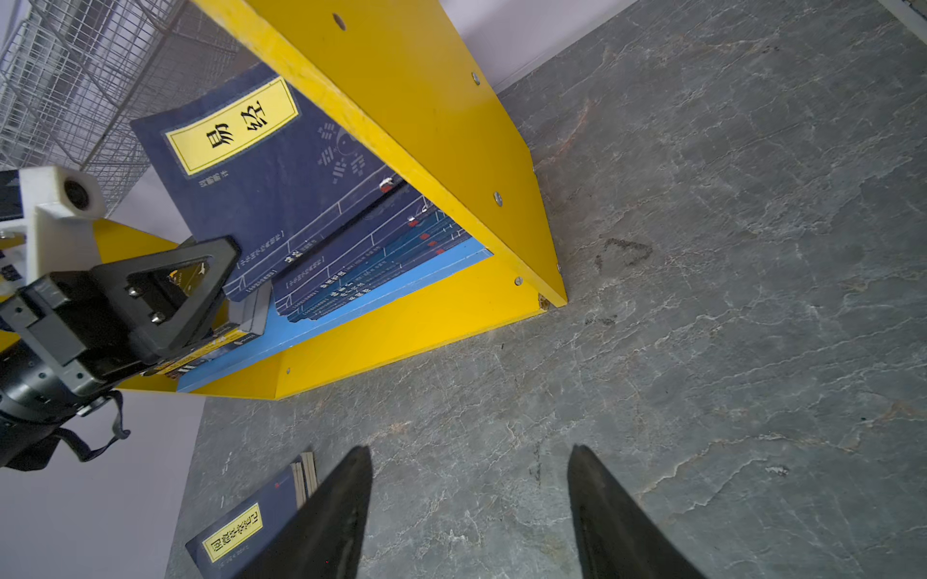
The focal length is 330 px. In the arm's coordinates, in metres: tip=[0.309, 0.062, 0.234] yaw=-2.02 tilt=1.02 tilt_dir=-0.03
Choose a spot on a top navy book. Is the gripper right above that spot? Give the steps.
Top navy book: pixel (261, 165)
Spot straight below the gripper: (617, 446)
Offset right in the image ~ -0.162 m
Offset up in the image ~ 0.173 m
Image right, in the arm's axes = (cos(yaw), sin(yaw)) = (cos(-2.02), sin(-2.02)) = (-0.434, -0.901)
Image up, in the arm's axes = (-sin(yaw), cos(yaw)) = (0.901, -0.434)
Move = offset right * image right + offset up * image up = -0.162 * (-0.434, -0.901) + 0.173 * (0.901, -0.434) = (0.226, 0.071) m
Goal = tip + move = (0.309, 0.062) + (0.226, 0.071) = (0.535, 0.133) m
Distance to move = sqrt(0.226**2 + 0.071**2) = 0.237 m
Lined up (within 0.02 m)? 0.237 >= 0.02, so no
